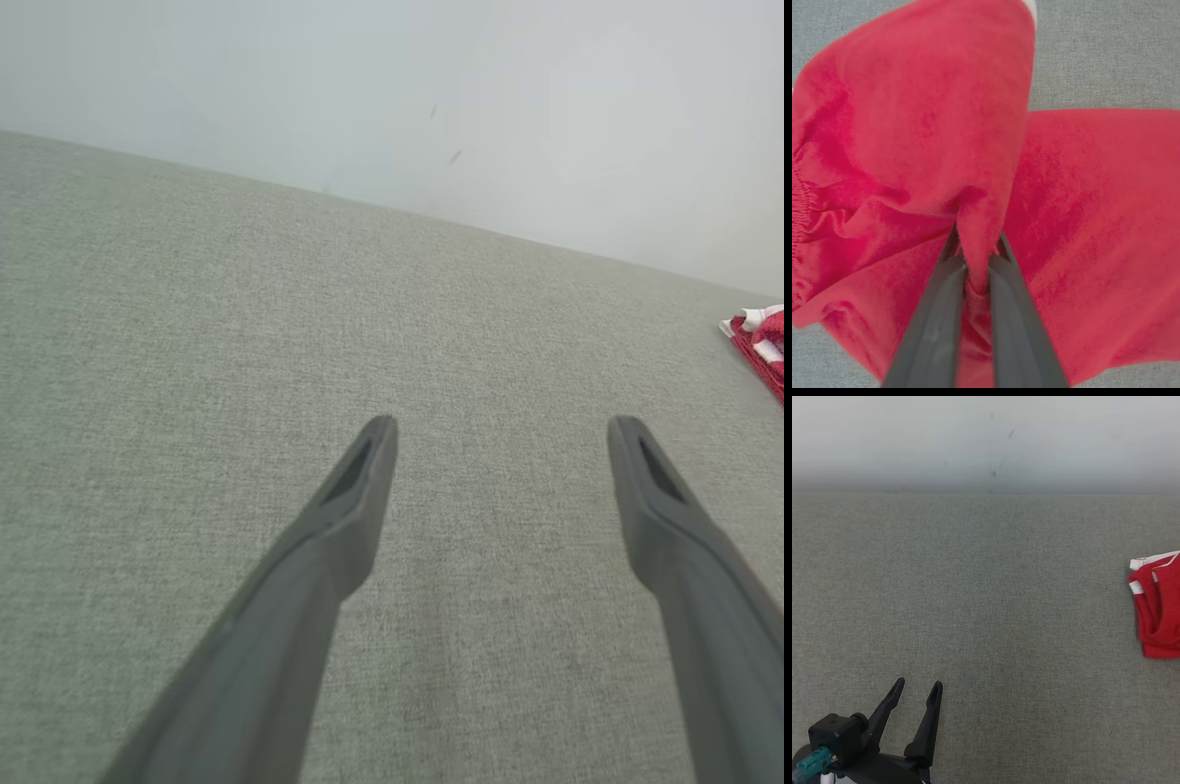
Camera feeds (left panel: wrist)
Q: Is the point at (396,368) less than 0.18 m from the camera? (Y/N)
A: N
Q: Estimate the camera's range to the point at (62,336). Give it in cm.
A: I'd say 20.9 cm.
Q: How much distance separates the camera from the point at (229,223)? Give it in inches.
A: Depth: 11.6 in.
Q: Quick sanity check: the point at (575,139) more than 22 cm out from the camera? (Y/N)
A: Y
